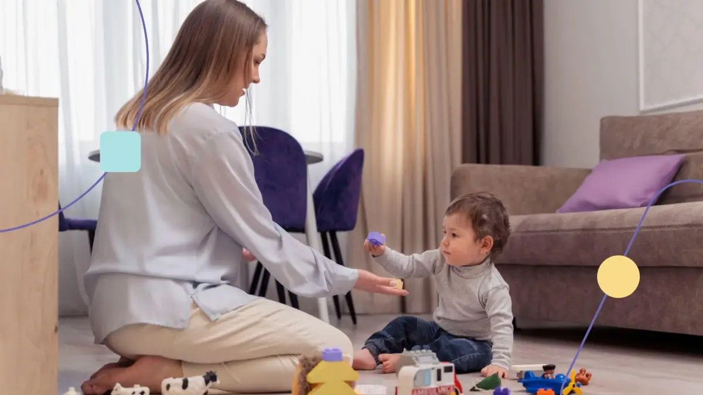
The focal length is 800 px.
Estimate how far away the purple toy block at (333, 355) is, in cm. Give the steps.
Opposite edges: (321, 355), (342, 354)
True size ~ 3.1 cm
Apparent size = sqrt((342 - 321)**2 + (355 - 354)**2) = 21 px
Distance = focal length * true size / apparent size = 800 * 3.1 / 21 = 118.1 cm
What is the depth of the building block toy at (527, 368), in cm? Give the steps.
Opposite edges: (510, 371), (543, 369)
True size ~ 7.7 cm
Apparent size = sqrt((543 - 510)**2 + (371 - 369)**2) = 33 px
Distance = focal length * true size / apparent size = 800 * 7.7 / 33 = 186.7 cm
